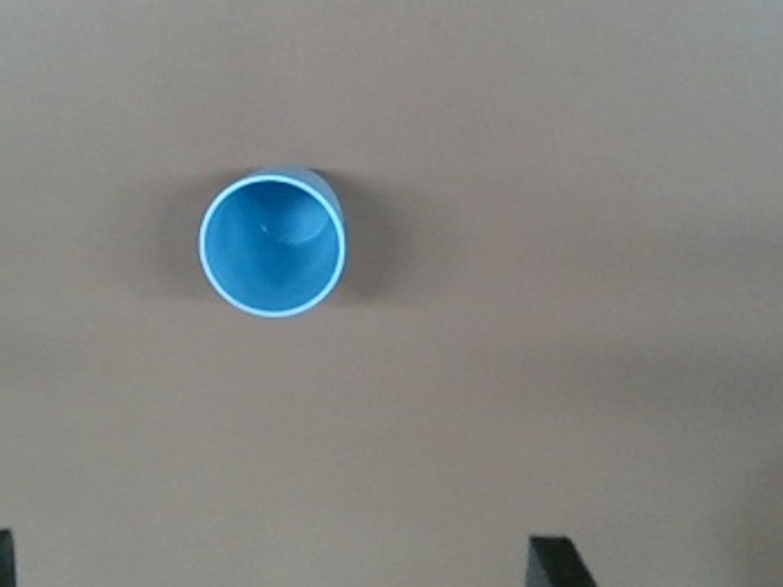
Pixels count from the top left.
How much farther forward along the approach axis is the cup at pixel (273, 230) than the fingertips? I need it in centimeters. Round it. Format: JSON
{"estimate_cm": 41}
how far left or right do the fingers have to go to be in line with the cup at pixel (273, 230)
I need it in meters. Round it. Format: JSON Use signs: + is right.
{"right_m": -0.03}
